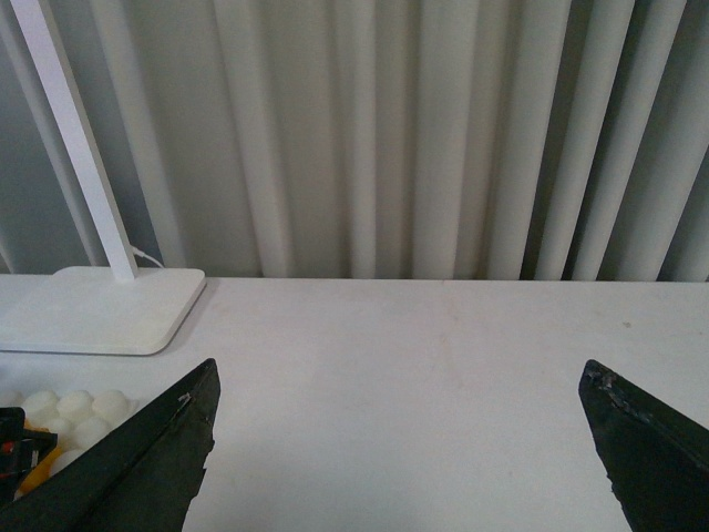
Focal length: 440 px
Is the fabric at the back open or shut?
Shut
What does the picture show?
Two dark gripper fingers reach over a mostly empty white table in front of a pale pleated curtain, with a white stand and a bumpy white object on the left.
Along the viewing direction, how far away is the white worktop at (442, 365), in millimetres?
458
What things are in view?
A white table, a pale curtain, a white stand with a flat base, a bumpy white object with something orange and black beside it, and two dark gripper fingers.
